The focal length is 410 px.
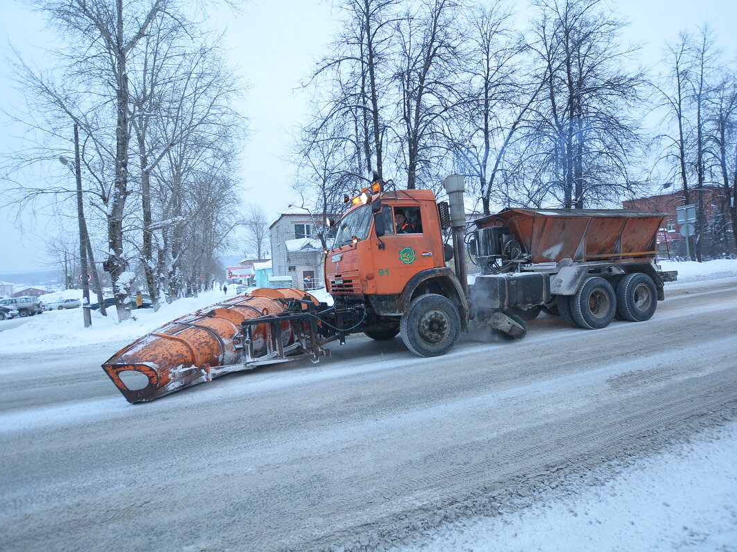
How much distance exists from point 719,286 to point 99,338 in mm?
20612

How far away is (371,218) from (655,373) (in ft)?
14.6

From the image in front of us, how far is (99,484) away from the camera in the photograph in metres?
3.28

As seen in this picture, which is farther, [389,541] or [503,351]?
[503,351]

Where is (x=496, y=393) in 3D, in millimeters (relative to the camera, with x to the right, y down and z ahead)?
(1511, 1392, 4827)

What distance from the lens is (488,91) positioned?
51.0ft

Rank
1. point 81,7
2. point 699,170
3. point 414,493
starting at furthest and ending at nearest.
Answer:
point 699,170, point 81,7, point 414,493

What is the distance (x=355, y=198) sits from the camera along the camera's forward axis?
7.54m

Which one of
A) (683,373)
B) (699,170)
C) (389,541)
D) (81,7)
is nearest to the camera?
(389,541)

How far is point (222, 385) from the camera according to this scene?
19.3 feet

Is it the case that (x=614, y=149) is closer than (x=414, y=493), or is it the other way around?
(x=414, y=493)

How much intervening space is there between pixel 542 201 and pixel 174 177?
17.4 m

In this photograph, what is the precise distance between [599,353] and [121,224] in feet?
48.8

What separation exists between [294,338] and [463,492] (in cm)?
473

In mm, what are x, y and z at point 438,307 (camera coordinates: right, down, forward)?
(1193, 529, 6965)

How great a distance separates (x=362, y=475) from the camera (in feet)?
10.4

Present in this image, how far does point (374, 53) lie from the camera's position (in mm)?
13242

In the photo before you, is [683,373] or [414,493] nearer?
[414,493]

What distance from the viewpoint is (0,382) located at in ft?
23.0

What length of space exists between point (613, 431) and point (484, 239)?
5847 mm

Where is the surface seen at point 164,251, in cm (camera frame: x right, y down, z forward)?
(-1027, -122, 2074)

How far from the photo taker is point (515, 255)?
342 inches

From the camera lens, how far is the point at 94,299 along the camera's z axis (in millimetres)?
41766
